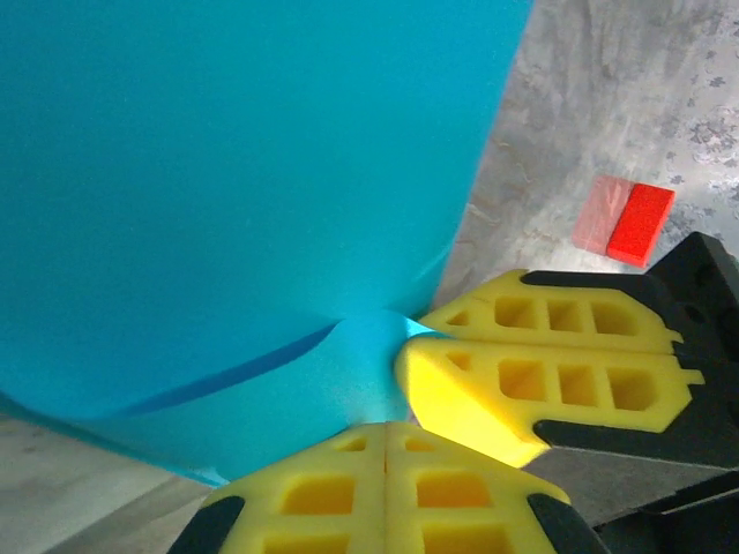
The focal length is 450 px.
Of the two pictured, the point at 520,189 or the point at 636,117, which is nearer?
the point at 520,189

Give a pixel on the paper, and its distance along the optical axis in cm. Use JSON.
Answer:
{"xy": [231, 174], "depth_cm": 5.8}

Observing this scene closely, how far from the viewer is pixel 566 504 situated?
0.200 ft

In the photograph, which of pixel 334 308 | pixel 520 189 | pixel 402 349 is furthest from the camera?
pixel 520 189

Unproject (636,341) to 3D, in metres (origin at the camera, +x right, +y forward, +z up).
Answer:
(0.062, 0.107, -0.015)

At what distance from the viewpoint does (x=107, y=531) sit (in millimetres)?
66

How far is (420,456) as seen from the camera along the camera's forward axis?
0.075m

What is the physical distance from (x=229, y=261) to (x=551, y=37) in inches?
4.66

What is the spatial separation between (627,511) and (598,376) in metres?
0.041

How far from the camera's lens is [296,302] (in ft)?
0.258

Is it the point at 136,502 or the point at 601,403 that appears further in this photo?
the point at 601,403

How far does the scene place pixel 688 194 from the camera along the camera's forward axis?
1.803 feet

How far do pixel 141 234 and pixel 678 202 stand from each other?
2.146ft

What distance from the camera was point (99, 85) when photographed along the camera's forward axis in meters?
0.043

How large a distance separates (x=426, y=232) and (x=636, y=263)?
32.9cm

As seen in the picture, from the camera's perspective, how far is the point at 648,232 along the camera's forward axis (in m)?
0.356

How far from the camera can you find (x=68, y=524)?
0.061 meters

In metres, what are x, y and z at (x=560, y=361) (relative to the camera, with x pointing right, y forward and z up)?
(0.043, 0.104, -0.019)
